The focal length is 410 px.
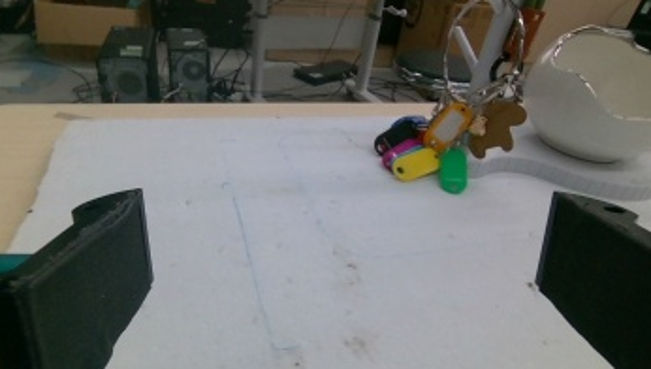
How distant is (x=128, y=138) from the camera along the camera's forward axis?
342mm

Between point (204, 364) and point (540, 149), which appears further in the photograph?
point (540, 149)

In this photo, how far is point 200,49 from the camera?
1545mm

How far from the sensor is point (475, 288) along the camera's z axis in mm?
254

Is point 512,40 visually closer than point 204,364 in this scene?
No

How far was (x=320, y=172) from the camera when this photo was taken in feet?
1.11

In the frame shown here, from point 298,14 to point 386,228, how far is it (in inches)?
69.37

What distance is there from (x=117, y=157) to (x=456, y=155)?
0.921ft

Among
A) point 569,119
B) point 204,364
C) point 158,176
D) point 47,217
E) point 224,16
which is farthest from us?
point 224,16

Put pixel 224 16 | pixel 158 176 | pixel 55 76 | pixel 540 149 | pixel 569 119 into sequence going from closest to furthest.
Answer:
pixel 158 176 → pixel 569 119 → pixel 540 149 → pixel 55 76 → pixel 224 16

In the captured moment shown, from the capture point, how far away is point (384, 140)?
14.80 inches

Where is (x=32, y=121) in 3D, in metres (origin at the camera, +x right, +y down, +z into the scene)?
(-0.286, -0.062, 0.381)

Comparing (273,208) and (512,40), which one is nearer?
(273,208)

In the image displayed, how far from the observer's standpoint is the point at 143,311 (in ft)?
0.67

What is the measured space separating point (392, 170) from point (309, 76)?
2095 millimetres

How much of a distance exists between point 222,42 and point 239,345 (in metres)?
2.70

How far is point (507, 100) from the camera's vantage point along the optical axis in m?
0.33

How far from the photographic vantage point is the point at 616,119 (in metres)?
0.35

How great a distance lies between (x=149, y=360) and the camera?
18.4 cm

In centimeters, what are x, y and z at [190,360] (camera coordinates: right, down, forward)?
(-6.3, 8.2, 18.7)

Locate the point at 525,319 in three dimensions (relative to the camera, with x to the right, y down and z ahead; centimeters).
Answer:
(11.5, 7.7, 24.0)

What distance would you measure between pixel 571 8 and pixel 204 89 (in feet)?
8.66

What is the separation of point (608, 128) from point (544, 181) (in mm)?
65
